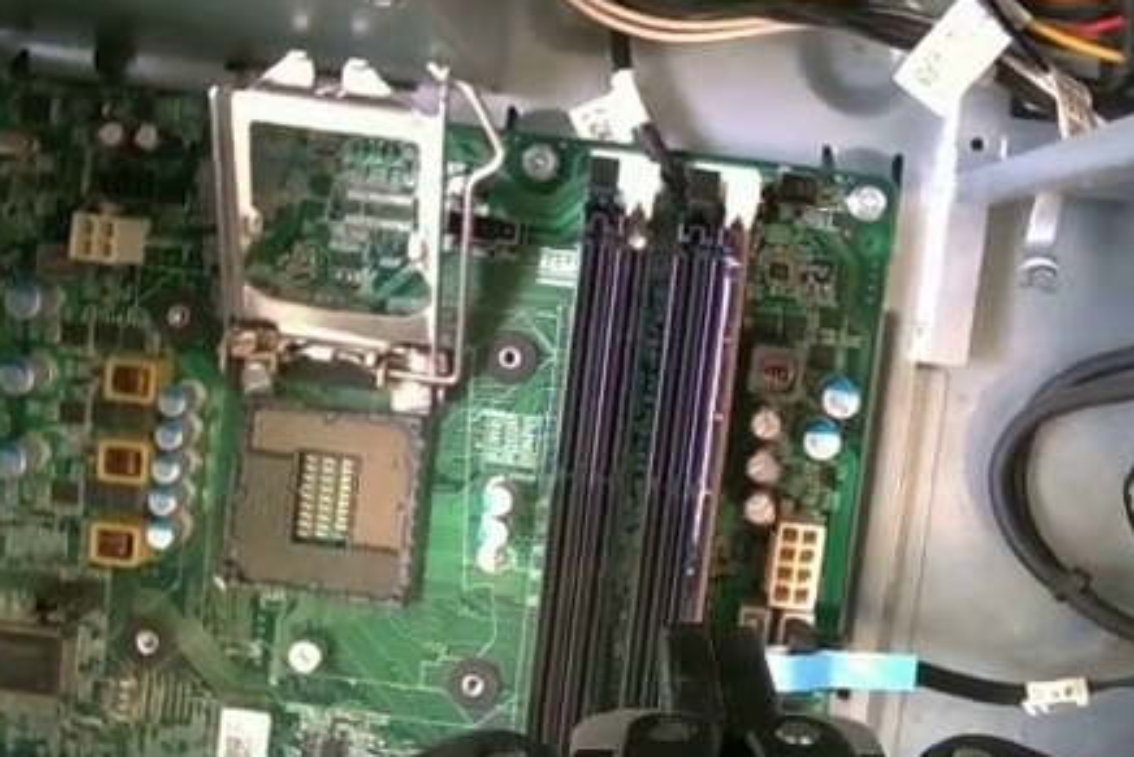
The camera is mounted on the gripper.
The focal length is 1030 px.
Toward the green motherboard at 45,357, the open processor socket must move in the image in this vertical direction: up.
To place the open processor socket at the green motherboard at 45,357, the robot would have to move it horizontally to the left in the image.
